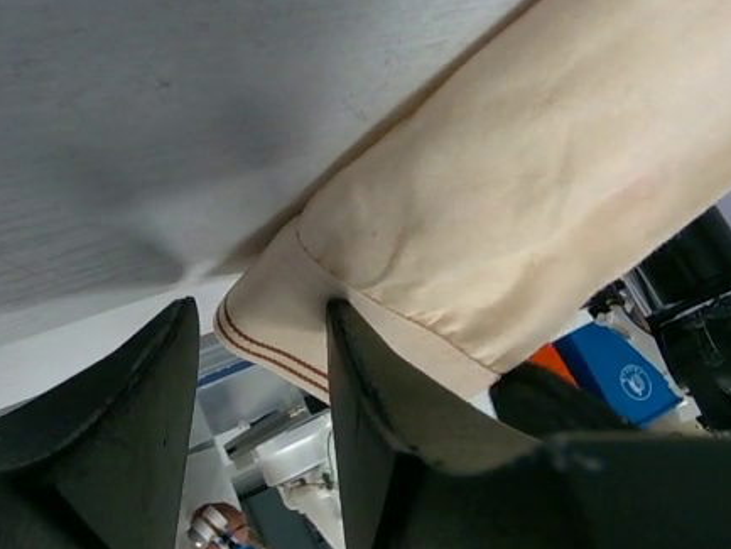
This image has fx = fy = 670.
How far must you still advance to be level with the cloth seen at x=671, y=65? 0.4 in
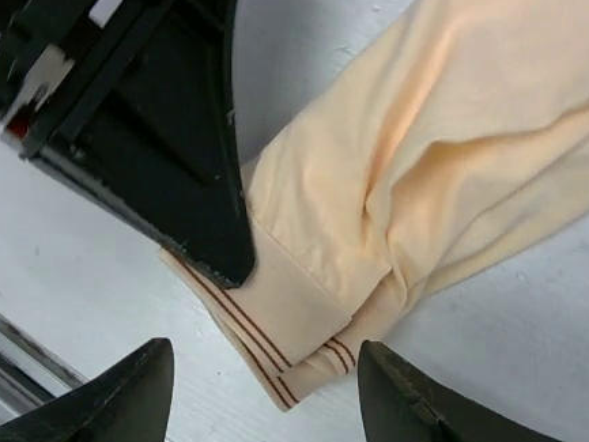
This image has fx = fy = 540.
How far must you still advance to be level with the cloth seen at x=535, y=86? 3.6 in
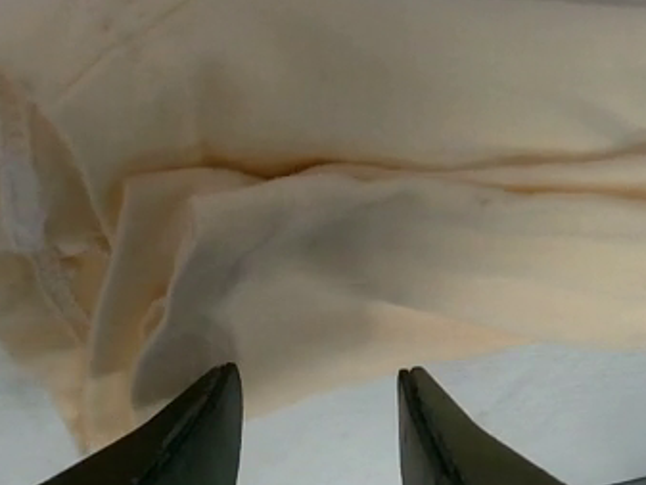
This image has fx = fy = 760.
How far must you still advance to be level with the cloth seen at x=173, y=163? 0.4 in
